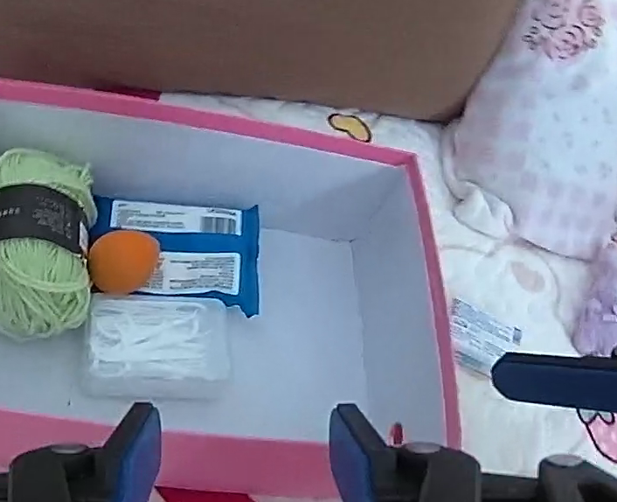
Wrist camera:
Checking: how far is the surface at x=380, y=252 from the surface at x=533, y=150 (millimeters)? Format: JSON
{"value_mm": 186}

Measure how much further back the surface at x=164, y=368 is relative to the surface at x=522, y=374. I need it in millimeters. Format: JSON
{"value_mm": 160}

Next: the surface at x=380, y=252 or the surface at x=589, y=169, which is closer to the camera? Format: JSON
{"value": "surface at x=380, y=252"}

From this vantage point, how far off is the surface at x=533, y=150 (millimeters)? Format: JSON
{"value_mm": 539}

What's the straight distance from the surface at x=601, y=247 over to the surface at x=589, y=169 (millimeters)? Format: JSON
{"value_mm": 86}

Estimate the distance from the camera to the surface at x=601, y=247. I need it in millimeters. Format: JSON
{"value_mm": 591}

